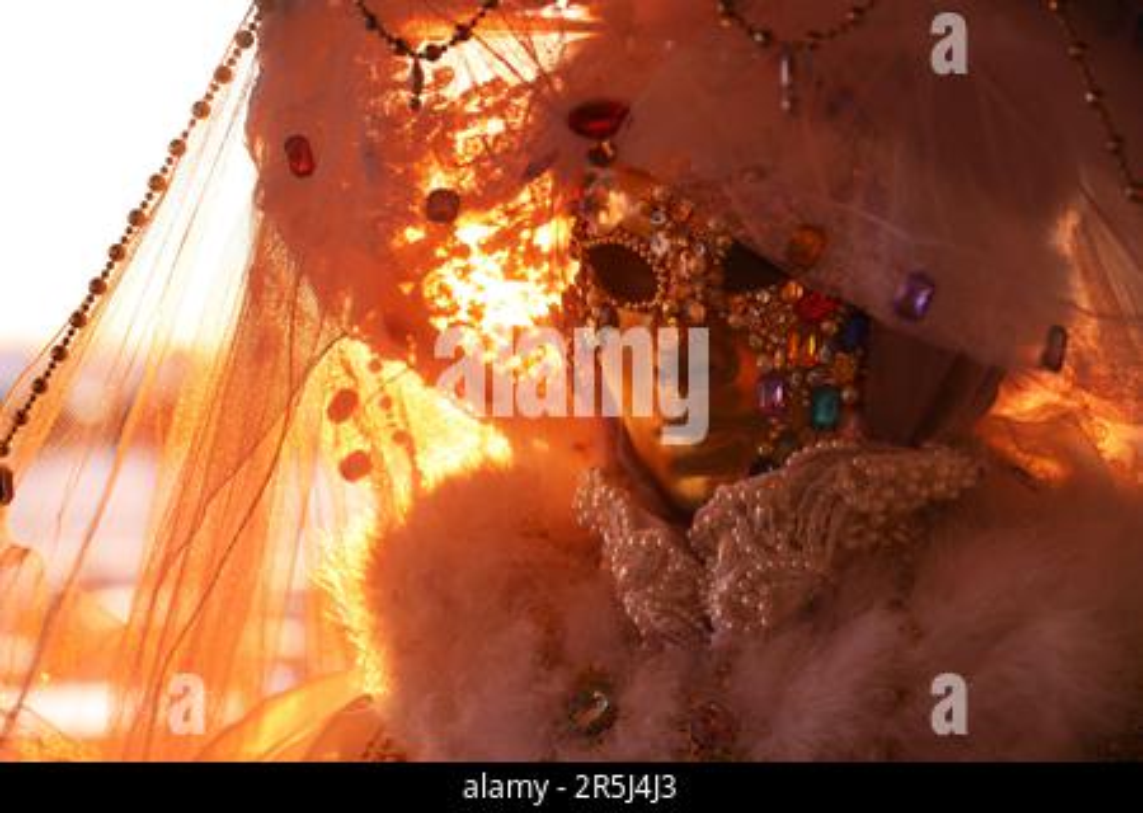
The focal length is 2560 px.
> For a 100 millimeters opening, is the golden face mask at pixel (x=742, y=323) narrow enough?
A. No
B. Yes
A. No
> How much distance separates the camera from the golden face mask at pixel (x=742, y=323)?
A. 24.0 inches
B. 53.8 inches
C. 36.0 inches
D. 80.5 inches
B. 53.8 inches
